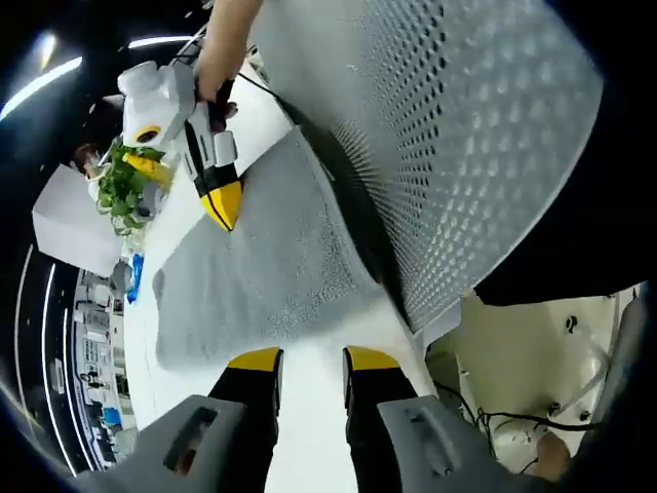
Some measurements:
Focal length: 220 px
lens-to-pixel x=413, y=352 distance: 102mm
depth of pixel x=308, y=385: 128mm
pixel x=320, y=297 depth (from camera): 144mm
pixel x=411, y=303 → pixel x=215, y=101 length: 227mm
more distant: pixel x=292, y=376 or pixel x=411, y=303: Pixel x=292, y=376
pixel x=250, y=225 observed depth: 200mm
line length pixel x=308, y=385 to pixel x=292, y=376: 15mm
estimated depth of pixel x=215, y=101: 149mm
